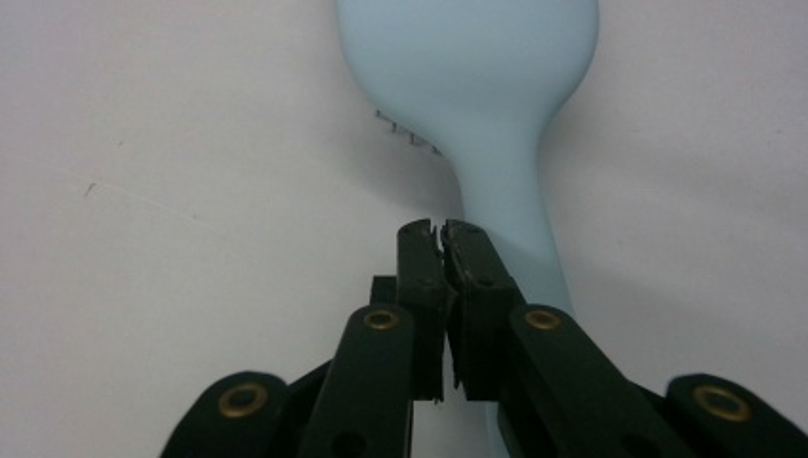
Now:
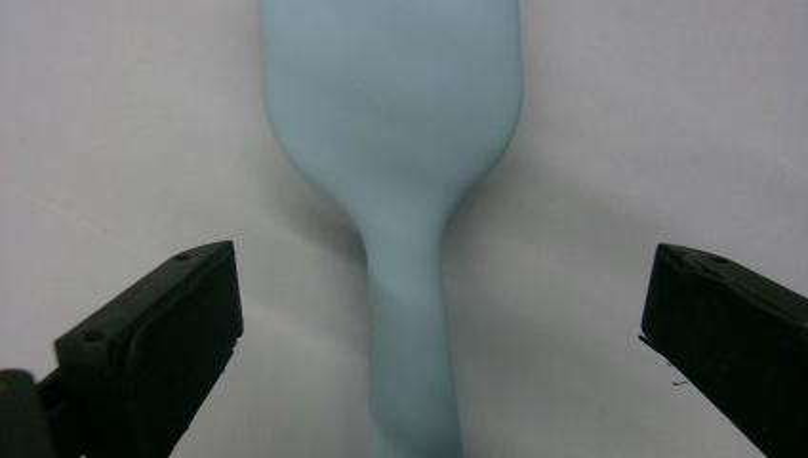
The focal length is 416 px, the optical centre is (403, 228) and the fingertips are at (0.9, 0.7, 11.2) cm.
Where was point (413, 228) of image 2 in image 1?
[506, 144]
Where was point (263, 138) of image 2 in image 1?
[338, 109]
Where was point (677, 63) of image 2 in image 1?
out of view
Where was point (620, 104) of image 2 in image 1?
[694, 28]
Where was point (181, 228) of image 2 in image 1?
[264, 205]
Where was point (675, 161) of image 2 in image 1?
[771, 74]
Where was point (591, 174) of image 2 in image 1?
[677, 100]
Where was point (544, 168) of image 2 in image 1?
[624, 101]
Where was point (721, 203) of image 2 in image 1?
out of view
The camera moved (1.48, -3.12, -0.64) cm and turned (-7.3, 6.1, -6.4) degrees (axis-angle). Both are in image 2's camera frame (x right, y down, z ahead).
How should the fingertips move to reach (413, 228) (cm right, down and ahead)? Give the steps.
Match in image 1: (506, 144)
Lens distortion: small
Without the rotation = (506, 144) rotated by (7.3, -6.1, 6.4) degrees = (474, 100)
Disparity in y = 100 - 228 = -128 px
Pixels from centre = 100 - 228 = -128 px
Depth = (focal length * move down - pixels from centre * move ahead) / disparity = (416 * (-3.12) - (-128) * (-0.64)) / (-128) = (-1297.92 - 81.92) / (-128) = -1379.84 / (-128) = 10.8 cm
Right of the camera = (x - centre x) * depth / focal length = (413 - 403) * 10.8 / 416 = 0.3 cm
Down from the camera = (y - centre y) * depth / focal length = (228 - 228) * 10.8 / 416 = 0.0 cm
Offset = (right, down, depth) - fingertips = (0.3, 0.0, 10.8) - (0.9, 0.7, 11.2) = (-0.6, -0.7, -0.4) cm
Between the fingers? yes
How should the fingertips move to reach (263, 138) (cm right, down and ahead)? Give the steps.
Match in image 1: (338, 109)
Lens distortion: small
Without the rotation = (338, 109) rotated by (7.3, -6.1, 6.4) degrees = (305, 36)
Disparity in y = 36 - 138 = -102 px
Pixels from centre = 36 - 228 = -192 px
Depth = (focal length * move down - pixels from centre * move ahead) / disparity = (416 * (-3.12) - (-192) * (-0.64)) / (-102) = (-1297.92 - 122.88) / (-102) = -1420.8 / (-102) = 13.9 cm
Right of the camera = (x - centre x) * depth / focal length = (263 - 403) * 13.9 / 416 = -4.7 cm
Down from the camera = (y - centre y) * depth / focal length = (138 - 228) * 13.9 / 416 = -3.0 cm
Offset = (right, down, depth) - fingertips = (-4.7, -3.0, 13.9) - (0.9, 0.7, 11.2) = (-5.6, -3.7, 2.7) cm
Between the fingers? no
